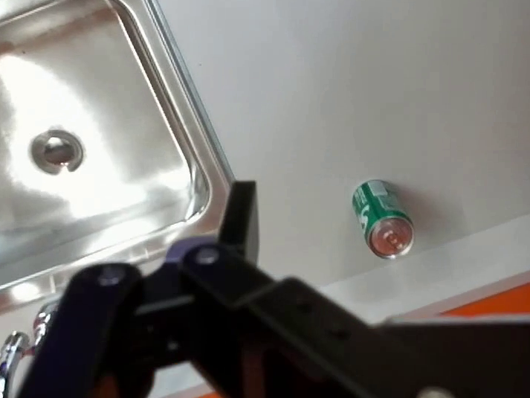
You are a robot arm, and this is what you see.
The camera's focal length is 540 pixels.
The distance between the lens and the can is 23.9 inches.
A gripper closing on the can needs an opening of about 2.0 inches.
